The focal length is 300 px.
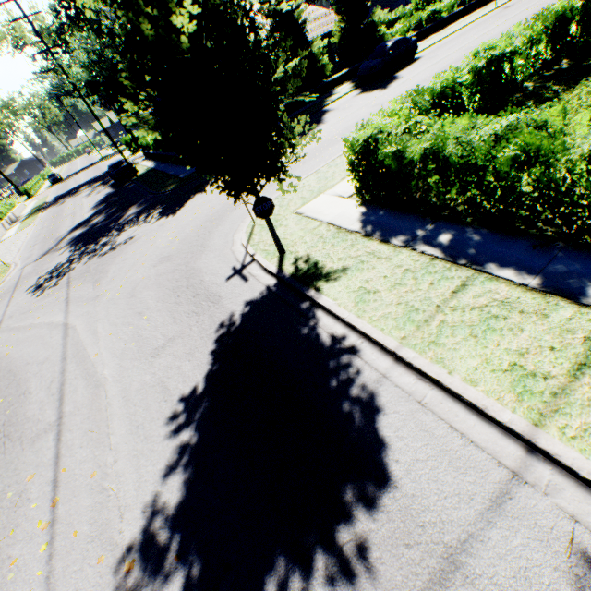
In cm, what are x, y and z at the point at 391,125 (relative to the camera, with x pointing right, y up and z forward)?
(223, 398, 691)

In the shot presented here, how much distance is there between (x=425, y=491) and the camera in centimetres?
317

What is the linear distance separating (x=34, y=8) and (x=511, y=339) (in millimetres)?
61391

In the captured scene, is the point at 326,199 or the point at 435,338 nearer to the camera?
the point at 435,338

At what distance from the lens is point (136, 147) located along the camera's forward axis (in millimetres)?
44594

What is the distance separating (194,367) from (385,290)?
3958 millimetres

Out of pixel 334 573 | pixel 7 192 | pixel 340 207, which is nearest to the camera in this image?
pixel 334 573

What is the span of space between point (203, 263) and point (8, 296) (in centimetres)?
1120

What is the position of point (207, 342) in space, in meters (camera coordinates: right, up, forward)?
(-1.87, -0.99, 6.25)

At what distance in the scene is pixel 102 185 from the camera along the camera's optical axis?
1212 inches

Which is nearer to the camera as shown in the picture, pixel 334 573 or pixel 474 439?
pixel 334 573

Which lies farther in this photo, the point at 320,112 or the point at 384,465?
the point at 320,112

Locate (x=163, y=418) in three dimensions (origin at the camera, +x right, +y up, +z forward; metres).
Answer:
(-2.28, -2.14, 5.13)

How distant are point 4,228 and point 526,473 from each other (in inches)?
1648

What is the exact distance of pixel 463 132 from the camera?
5.17m

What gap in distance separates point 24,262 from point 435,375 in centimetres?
2257

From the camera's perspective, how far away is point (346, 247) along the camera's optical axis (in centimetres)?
681

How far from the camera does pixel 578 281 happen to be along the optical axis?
421 centimetres

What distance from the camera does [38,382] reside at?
24.1 feet

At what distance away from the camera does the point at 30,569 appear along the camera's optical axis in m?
4.00

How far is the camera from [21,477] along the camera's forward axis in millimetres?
5262

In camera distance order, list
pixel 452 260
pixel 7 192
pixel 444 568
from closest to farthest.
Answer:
pixel 444 568
pixel 452 260
pixel 7 192

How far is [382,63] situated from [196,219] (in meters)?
17.9
